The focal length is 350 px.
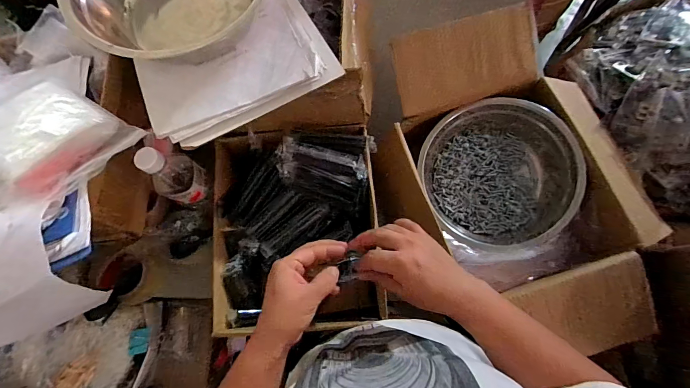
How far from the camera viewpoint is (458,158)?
621 mm

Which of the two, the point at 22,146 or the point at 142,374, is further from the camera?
the point at 142,374

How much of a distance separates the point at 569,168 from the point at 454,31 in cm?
28.8

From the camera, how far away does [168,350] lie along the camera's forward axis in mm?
639

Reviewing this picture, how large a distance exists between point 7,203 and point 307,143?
0.36 meters

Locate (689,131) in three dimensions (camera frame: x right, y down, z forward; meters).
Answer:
(0.602, -0.108, 0.603)

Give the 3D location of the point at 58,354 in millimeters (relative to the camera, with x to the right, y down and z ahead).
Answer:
(-464, 260, 560)

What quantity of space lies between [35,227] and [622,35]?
0.98 m

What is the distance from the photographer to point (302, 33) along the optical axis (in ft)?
1.53

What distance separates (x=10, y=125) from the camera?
0.42 m

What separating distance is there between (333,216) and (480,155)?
28.5cm

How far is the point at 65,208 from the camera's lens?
38.7 centimetres

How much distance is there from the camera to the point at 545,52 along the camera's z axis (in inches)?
74.76

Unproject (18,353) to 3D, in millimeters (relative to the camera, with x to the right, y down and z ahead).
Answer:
(-525, 257, 555)

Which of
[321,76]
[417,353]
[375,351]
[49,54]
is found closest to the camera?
[417,353]

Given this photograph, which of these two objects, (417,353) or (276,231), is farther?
(276,231)

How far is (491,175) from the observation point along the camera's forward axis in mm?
616

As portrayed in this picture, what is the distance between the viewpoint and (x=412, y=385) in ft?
0.99

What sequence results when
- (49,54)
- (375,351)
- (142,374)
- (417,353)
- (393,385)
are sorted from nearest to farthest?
(393,385) < (417,353) < (375,351) < (49,54) < (142,374)

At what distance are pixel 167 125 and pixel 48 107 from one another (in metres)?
0.15

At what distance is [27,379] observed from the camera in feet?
1.82

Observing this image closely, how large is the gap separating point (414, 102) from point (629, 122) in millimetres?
410

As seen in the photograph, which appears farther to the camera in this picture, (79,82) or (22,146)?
(79,82)
